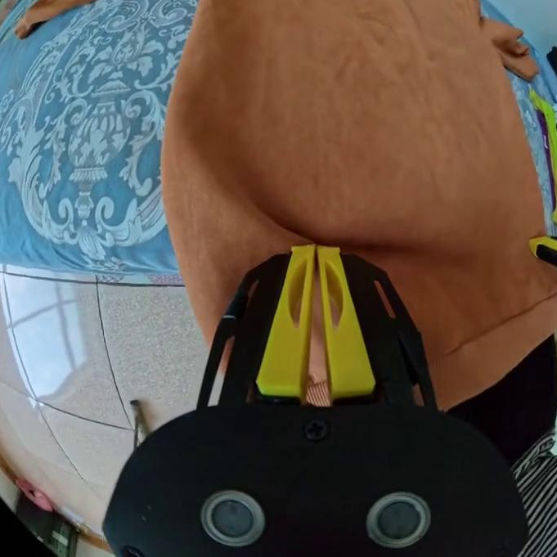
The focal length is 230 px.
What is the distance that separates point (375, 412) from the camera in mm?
51

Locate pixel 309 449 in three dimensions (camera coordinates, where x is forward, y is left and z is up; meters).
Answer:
(0.047, -0.006, -0.041)

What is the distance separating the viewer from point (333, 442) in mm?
47

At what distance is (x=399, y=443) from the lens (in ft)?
0.143

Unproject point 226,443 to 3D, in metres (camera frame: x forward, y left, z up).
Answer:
(0.050, 0.015, -0.042)

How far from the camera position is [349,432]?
4.9 centimetres

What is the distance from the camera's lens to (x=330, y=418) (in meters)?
0.053

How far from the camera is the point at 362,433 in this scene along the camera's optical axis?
4.8 cm

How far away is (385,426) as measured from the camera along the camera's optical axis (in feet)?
0.156

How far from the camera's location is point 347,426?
0.050m

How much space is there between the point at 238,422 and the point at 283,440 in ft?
0.042

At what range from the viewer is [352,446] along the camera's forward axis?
1.80 inches

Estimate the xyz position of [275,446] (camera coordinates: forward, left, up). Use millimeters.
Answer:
(49, 2, -41)

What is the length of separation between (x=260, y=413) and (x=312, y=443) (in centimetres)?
1.5
